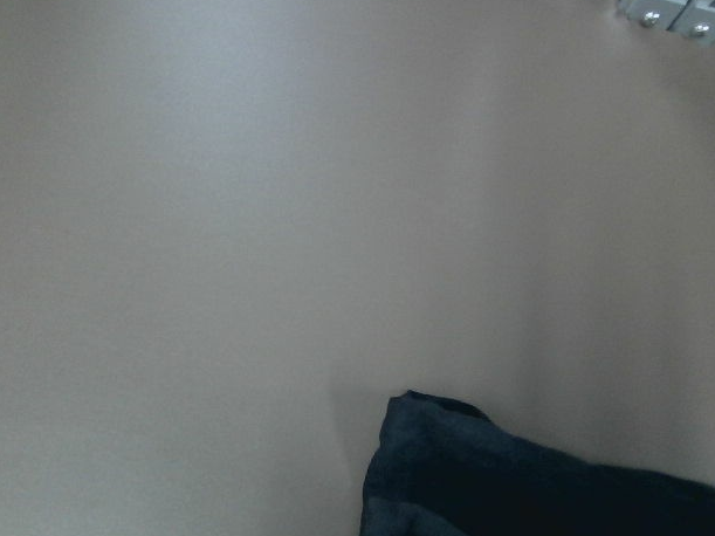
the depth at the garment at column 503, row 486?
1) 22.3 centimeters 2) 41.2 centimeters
1)
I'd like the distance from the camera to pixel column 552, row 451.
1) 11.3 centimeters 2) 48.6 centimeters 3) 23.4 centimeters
3)
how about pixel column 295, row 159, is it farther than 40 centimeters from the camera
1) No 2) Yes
1)
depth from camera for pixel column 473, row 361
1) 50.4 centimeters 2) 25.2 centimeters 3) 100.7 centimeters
2)
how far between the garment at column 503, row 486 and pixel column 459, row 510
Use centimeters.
2.1 centimeters.
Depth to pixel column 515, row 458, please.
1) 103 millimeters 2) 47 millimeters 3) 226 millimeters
3)
